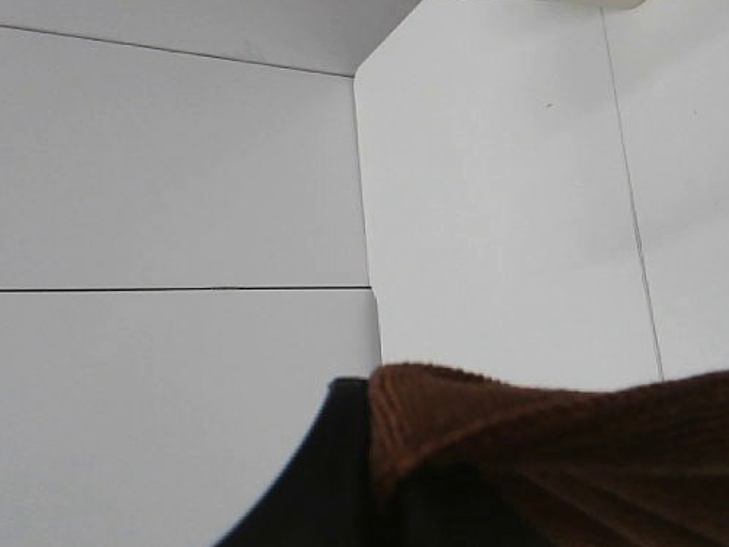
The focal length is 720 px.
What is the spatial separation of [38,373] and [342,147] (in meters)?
0.573

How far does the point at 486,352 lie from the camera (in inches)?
36.07

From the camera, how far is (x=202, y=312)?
40.91 inches

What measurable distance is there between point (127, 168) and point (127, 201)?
2.01 inches

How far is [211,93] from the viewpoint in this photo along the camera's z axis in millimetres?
1122

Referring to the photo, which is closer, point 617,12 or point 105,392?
point 617,12

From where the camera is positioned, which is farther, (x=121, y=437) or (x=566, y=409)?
(x=121, y=437)

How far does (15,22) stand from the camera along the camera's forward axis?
3.359 feet

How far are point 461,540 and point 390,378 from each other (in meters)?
0.042

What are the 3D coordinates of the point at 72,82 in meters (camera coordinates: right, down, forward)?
(-0.423, -0.277, 1.039)

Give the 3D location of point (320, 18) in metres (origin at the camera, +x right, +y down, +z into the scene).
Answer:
(-0.076, -0.446, 1.240)

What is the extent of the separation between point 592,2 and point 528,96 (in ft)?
0.572

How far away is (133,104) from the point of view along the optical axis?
1068mm

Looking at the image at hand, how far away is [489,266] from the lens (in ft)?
2.966

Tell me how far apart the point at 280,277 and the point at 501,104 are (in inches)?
16.89

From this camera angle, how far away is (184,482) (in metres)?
0.977

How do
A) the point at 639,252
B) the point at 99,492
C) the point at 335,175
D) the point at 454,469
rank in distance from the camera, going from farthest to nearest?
the point at 335,175 > the point at 99,492 > the point at 639,252 > the point at 454,469

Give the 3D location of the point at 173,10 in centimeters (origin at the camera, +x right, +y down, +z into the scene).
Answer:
(-30.2, -41.6, 112.8)

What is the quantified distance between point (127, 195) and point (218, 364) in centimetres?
27.5

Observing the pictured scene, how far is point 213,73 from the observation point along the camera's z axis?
1.131 metres

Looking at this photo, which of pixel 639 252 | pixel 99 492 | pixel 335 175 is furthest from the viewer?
pixel 335 175

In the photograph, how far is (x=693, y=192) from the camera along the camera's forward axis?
25.14 inches

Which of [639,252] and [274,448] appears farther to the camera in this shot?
[274,448]
